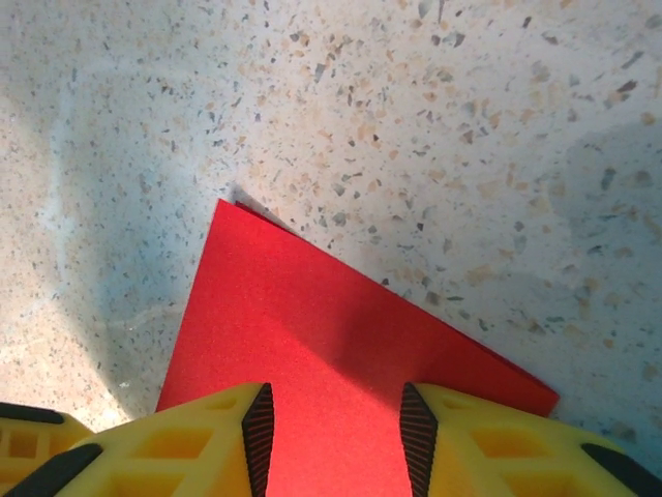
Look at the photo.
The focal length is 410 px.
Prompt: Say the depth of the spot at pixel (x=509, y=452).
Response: 7.0 centimetres

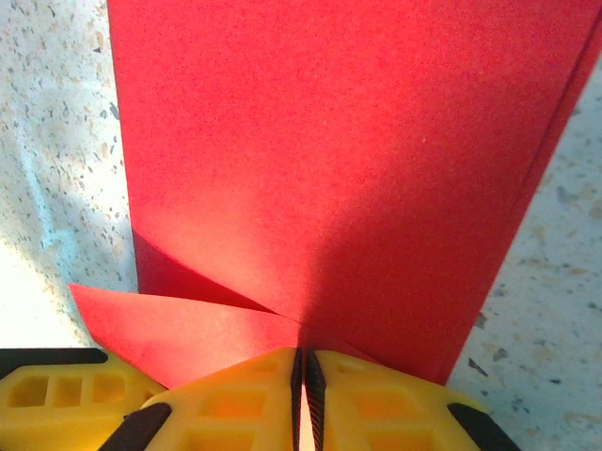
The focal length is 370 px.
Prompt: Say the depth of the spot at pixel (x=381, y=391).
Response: 6.9 centimetres

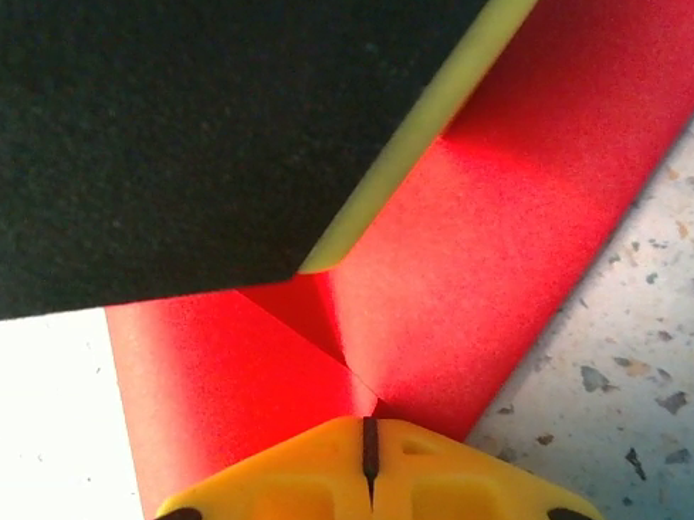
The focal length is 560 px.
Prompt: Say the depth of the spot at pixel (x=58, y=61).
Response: 3.3 centimetres

